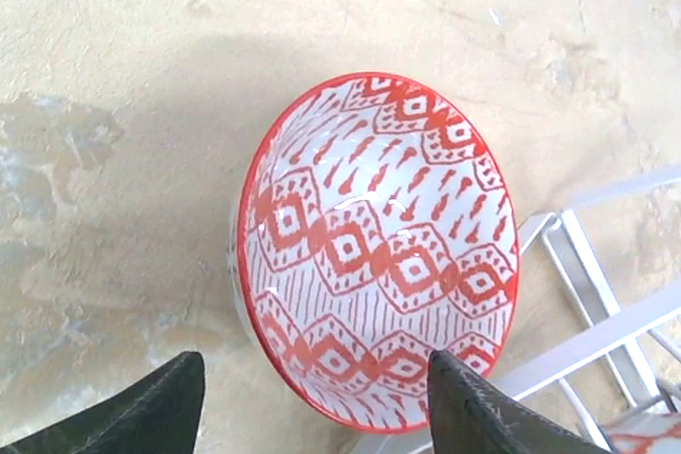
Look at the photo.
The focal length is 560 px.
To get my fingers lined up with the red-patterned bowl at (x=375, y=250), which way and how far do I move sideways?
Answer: 0.8 inches right
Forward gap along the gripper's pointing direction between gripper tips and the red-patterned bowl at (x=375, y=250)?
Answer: ~3.3 inches
